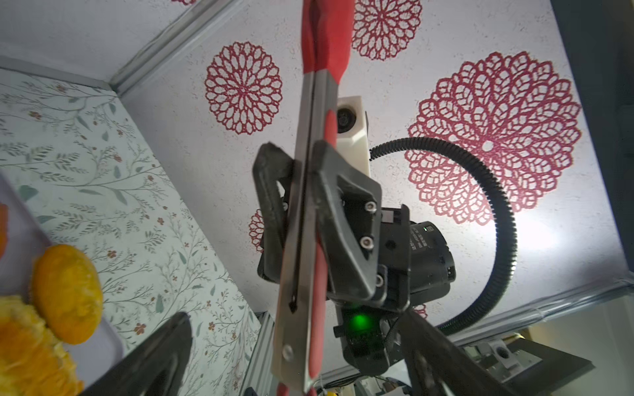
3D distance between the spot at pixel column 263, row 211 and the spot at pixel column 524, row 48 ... 0.716m
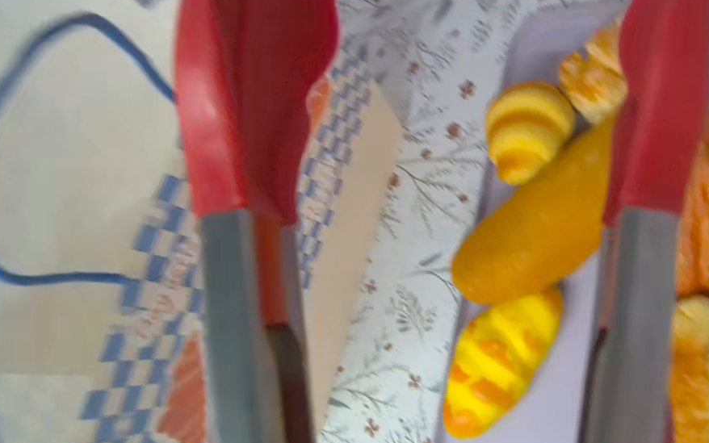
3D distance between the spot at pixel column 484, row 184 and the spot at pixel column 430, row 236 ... 0.067m
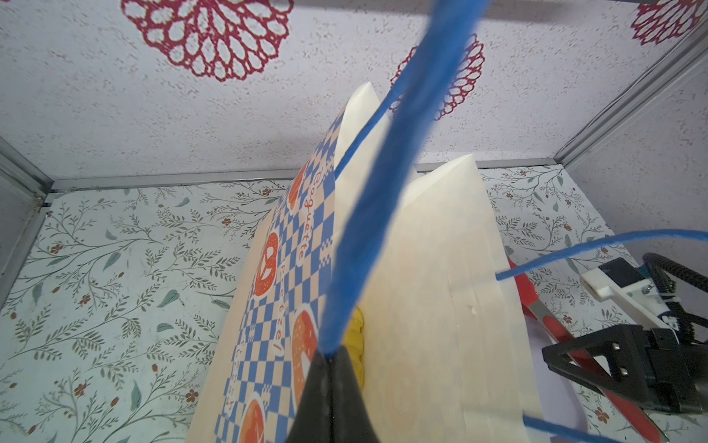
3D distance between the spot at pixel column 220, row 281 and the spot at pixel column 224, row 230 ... 0.089m
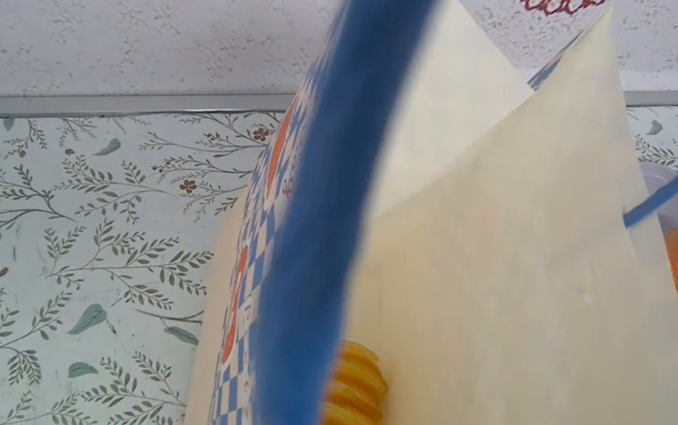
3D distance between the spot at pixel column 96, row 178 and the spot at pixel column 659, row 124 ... 0.627m
